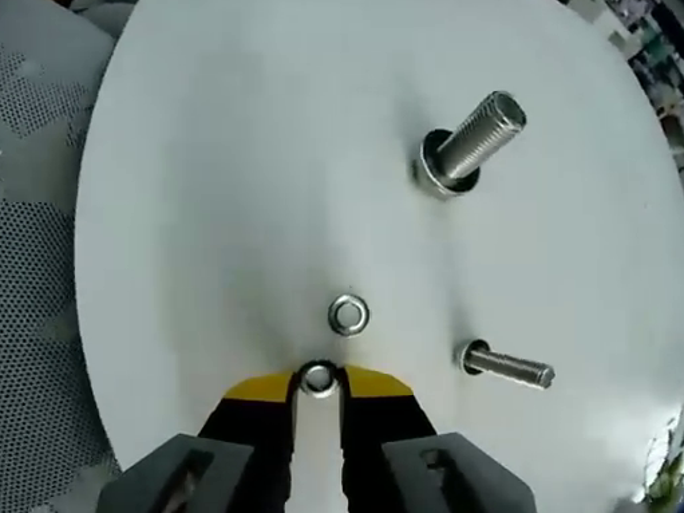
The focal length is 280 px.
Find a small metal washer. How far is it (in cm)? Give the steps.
Location: (348, 299)
Edge pixels: (328, 315), (368, 315)
Size in the image = 368 − 328 = 40 px
Actual size ≈ 1.9 cm
Depth = focal length × actual size / size in the image = 280 × 1.9 / 40 = 13.3 cm
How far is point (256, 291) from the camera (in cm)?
13.2
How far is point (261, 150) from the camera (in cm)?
14.4
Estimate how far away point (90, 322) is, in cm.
12.5
